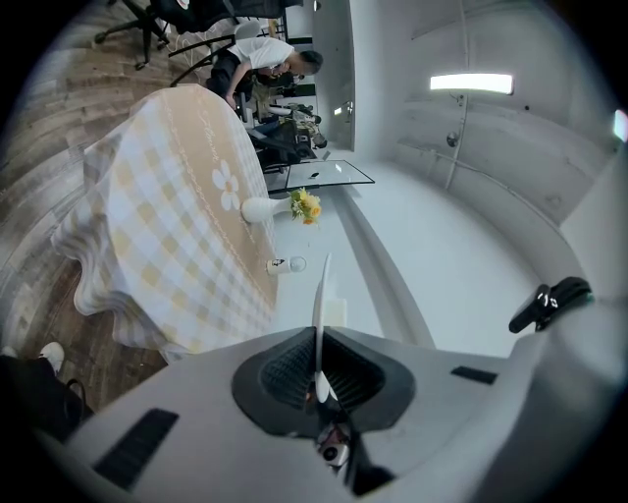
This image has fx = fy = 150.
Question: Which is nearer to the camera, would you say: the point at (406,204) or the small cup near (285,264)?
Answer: It looks like the small cup near (285,264) is nearer.

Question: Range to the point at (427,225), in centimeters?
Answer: Around 108.8 cm.

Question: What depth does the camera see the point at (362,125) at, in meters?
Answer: That's 2.346 m.

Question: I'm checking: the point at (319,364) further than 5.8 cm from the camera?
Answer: yes

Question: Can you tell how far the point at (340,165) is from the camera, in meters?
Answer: Close to 1.954 m.

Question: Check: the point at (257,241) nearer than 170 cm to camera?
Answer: yes

